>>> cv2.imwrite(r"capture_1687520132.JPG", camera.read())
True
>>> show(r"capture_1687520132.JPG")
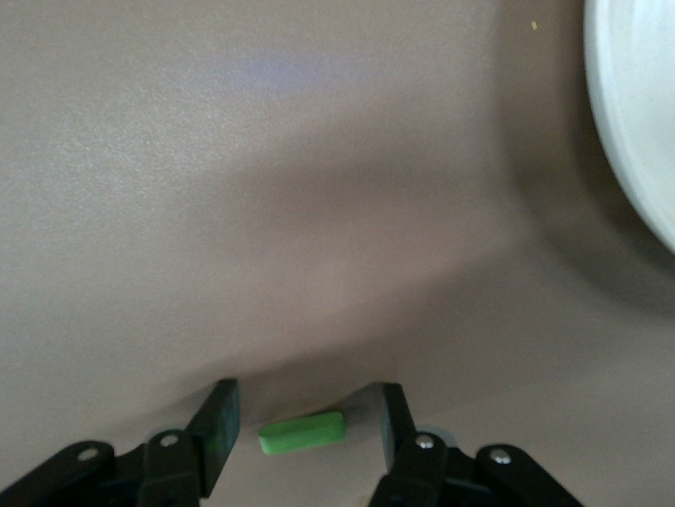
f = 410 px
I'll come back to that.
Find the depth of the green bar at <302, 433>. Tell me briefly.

Somewhere near 15.1 cm.

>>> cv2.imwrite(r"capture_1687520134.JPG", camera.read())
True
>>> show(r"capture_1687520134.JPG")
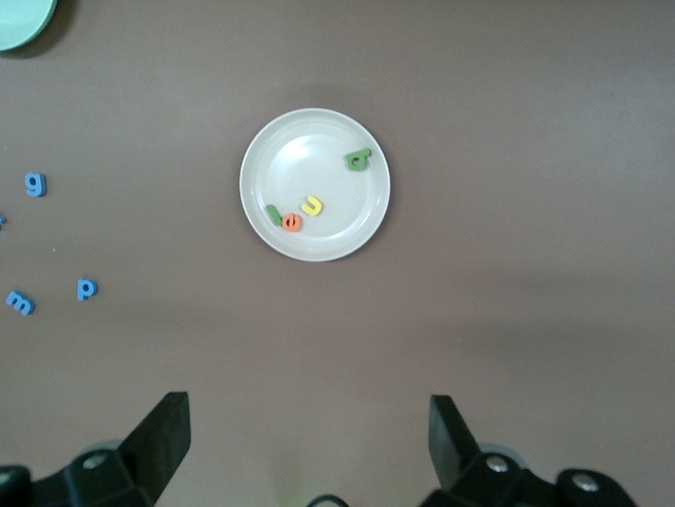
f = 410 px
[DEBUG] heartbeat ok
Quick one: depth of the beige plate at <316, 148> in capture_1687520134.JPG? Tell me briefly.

Roughly 54.5 cm.

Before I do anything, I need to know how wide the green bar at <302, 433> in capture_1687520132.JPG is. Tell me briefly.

1.1 cm wide.

